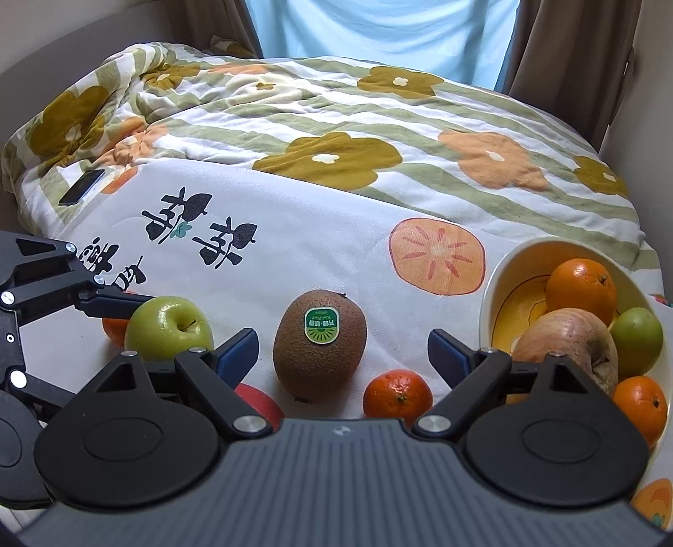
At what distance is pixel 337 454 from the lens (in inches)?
1.94

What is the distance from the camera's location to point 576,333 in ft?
0.390

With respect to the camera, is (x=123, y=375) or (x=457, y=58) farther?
(x=457, y=58)

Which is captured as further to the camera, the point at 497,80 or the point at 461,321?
the point at 497,80

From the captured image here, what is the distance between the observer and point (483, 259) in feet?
0.777

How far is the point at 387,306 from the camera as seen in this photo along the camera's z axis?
0.209 metres

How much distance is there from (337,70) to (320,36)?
45.6 centimetres

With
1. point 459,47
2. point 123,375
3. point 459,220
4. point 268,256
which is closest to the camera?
point 123,375

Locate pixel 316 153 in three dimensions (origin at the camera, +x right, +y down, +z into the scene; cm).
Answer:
(-5.0, -22.6, 63.5)

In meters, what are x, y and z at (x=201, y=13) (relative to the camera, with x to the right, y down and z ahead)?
(-0.709, -1.265, 1.107)

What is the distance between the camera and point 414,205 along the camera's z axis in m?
0.530

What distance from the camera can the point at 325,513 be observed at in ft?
0.117

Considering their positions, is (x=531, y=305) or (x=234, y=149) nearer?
(x=531, y=305)

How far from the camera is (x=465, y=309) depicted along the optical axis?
208 mm

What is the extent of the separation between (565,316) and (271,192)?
25.3 centimetres

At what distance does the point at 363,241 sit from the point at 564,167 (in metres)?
0.781

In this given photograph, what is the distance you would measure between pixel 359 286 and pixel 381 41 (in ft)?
4.571

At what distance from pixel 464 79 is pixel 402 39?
34.0 cm

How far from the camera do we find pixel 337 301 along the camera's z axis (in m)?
0.171

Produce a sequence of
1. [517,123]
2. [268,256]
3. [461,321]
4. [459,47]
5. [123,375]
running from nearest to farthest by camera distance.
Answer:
[123,375], [461,321], [268,256], [517,123], [459,47]

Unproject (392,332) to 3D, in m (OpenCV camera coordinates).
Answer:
(0.033, 0.046, 0.197)

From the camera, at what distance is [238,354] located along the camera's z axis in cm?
11.0

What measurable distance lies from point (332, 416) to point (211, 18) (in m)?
1.785
